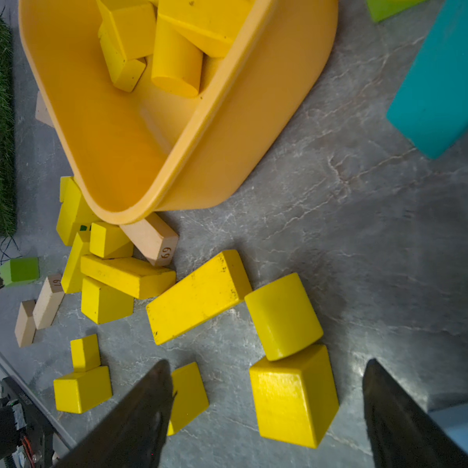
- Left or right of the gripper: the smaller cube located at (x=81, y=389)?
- Left.
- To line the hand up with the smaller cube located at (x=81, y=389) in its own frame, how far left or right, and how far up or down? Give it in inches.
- Left: 6.6 in, then down: 5.6 in.
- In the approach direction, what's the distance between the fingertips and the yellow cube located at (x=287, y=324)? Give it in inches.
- 1.1 in.
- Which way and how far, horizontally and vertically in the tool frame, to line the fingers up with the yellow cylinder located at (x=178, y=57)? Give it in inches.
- Left: 2.1 in, then up: 4.0 in.
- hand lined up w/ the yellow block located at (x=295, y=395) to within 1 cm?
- No.
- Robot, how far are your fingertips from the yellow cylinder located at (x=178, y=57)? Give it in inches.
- 6.6 in.
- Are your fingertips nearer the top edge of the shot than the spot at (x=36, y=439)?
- Yes.
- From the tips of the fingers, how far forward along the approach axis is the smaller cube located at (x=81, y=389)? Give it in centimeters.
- 8.9 cm.
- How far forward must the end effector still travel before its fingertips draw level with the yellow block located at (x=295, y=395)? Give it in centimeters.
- 0.9 cm.
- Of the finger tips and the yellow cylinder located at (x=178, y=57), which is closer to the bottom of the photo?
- The finger tips.
